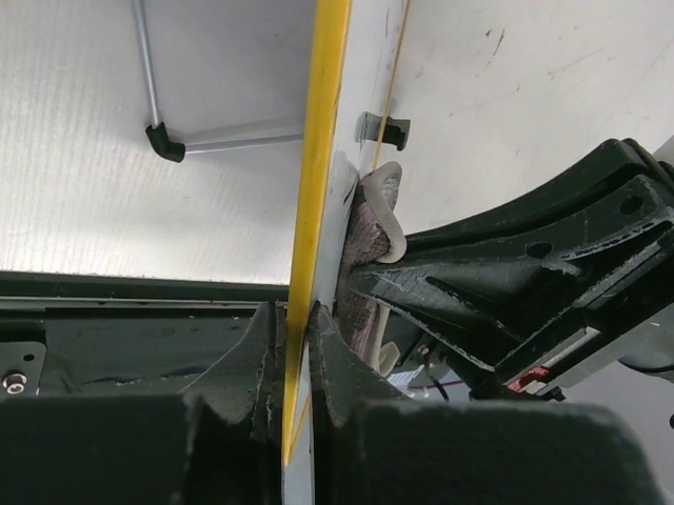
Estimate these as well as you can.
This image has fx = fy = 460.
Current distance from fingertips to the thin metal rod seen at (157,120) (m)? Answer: 0.152 m
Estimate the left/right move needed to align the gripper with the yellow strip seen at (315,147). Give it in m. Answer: Right by 0.004 m
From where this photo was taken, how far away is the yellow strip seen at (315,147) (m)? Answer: 0.097 m
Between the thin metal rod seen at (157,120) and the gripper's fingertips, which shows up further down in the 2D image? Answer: The gripper's fingertips
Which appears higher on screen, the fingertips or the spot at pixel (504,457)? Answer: The fingertips
